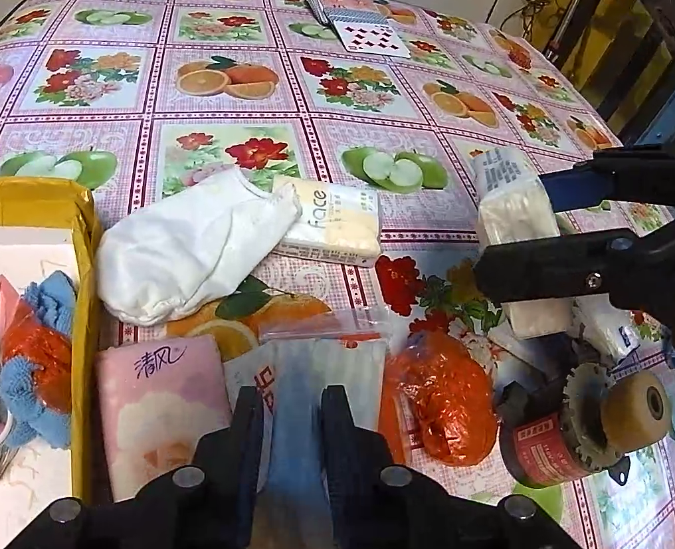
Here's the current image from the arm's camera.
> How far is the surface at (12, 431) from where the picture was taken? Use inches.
4.5
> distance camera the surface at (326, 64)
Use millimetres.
375
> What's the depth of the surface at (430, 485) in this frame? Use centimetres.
7.6
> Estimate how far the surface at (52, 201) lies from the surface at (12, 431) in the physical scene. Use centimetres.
11.8
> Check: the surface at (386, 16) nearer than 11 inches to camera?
no
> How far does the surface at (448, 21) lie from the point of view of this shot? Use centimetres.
56.6
